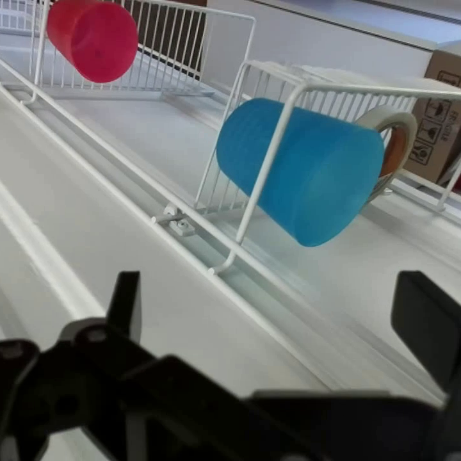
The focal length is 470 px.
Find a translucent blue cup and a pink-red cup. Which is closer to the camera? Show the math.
Translucent blue cup: at (323, 173), depth ≈ 25.6 cm
Pink-red cup: at (90, 24), depth ≈ 46.0 cm
Depths: 25.6 < 46.0
Closer to the camera: translucent blue cup
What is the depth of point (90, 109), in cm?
55.0
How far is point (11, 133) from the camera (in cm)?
41.1
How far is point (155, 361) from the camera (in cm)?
9.8
